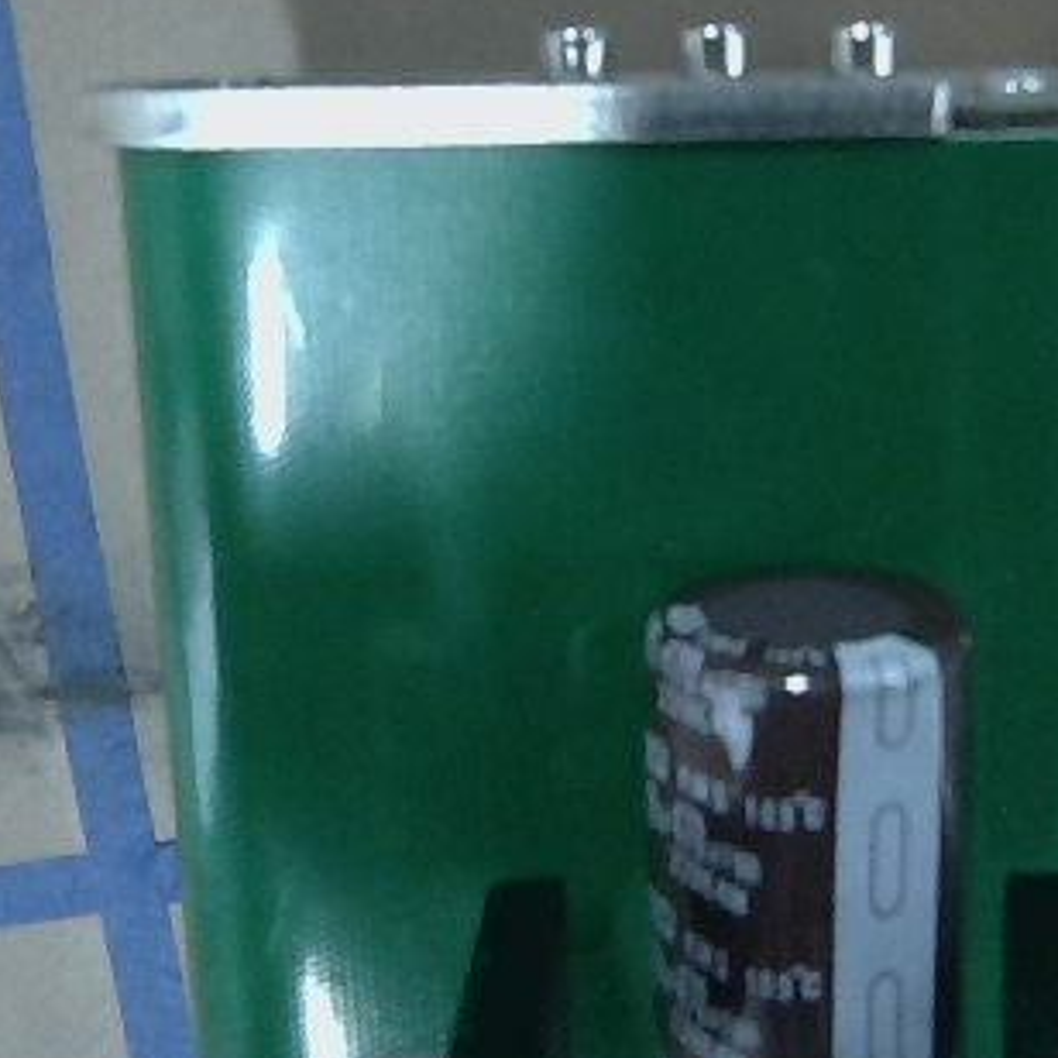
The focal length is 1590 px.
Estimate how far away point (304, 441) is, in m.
0.15
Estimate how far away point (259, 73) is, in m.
0.21
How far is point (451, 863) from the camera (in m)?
0.17
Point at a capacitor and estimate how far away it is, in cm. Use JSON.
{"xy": [805, 688], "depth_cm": 14.0}
